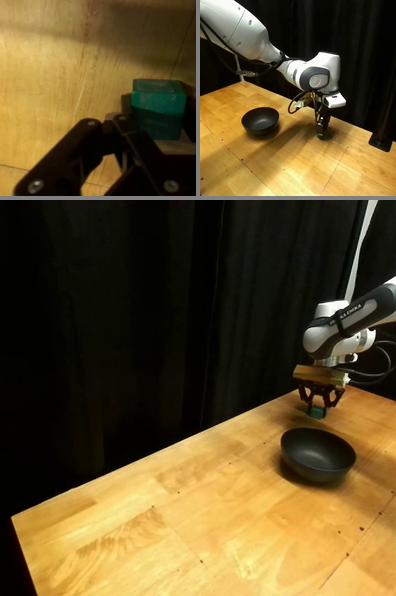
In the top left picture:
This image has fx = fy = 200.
- the small green block at (158,109) depth (from camera): 14.1 centimetres.
- the small green block at (158,109) breadth: 3.7 centimetres.
